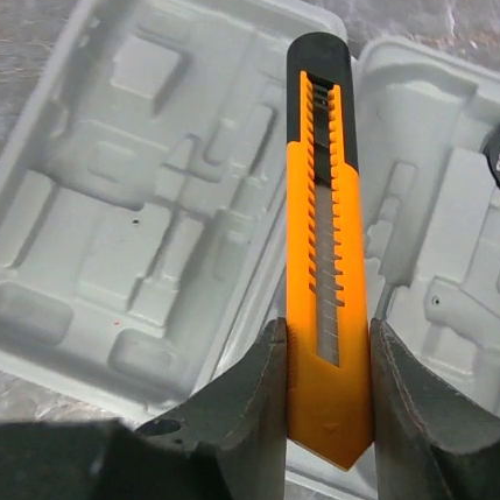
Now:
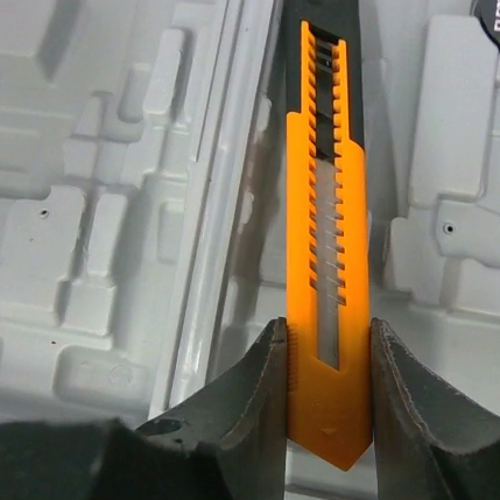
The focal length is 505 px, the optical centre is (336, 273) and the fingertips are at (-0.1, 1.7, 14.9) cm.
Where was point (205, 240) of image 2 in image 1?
[262, 271]
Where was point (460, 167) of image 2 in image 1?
[453, 259]
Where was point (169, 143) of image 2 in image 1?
[243, 190]
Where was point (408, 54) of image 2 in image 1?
[433, 168]
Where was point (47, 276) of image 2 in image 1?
[127, 271]
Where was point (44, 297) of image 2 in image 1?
[122, 287]
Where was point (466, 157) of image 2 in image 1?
[459, 253]
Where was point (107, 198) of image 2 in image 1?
[189, 222]
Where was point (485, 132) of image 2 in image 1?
[476, 237]
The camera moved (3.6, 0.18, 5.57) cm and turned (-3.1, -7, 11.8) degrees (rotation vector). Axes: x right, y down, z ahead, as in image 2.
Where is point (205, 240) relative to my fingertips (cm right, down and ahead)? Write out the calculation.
Same point in image 1: (262, 271)
Lens distortion: small
With the camera's turn undone = (262, 271) rotated by (3.1, 7, -11.8) degrees = (322, 253)
Shift in x = 322 − 205 = 117 px
Pixels from centre = 322 − 336 = -14 px
Depth = (focal length × move right − pixels from centre × move ahead) ÷ shift = (505 × 3.6 − (-14) × 5.57) ÷ 117 = (1818 − (-77.98)) ÷ 117 = 1895.98 ÷ 117 = 16.2 cm
Right of the camera = (x − centre x) × depth ÷ focal length = (205 − 336) × 16.2 ÷ 505 = -4.2 cm
Down from the camera = (y − centre y) × depth ÷ focal length = (240 − 273) × 16.2 ÷ 505 = -1.1 cm
Offset = (right, down, depth) − fingertips = (-4.2, -1.1, 16.2) − (-0.1, 1.7, 14.9) = (-4.1, -2.8, 1.3) cm
Between the fingers? no
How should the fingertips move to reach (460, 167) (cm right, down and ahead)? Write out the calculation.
Same point in image 1: (453, 259)
Lens distortion: small
With the camera's turn undone = (453, 259) rotated by (3.1, 7, -11.8) degrees = (512, 200)
Shift in x = 512 − 460 = 52 px
Pixels from centre = 512 − 336 = 176 px
Depth = (focal length × move right − pixels from centre × move ahead) ÷ shift = (505 × 3.6 − 176 × 5.57) ÷ 52 = (1818 − 980.32) ÷ 52 = 837.68 ÷ 52 = 16.1 cm
Right of the camera = (x − centre x) × depth ÷ focal length = (460 − 336) × 16.1 ÷ 505 = 4.0 cm
Down from the camera = (y − centre y) × depth ÷ focal length = (167 − 273) × 16.1 ÷ 505 = -3.4 cm
Offset = (right, down, depth) − fingertips = (4.0, -3.4, 16.1) − (-0.1, 1.7, 14.9) = (4.1, -5.1, 1.2) cm
Between the fingers? no
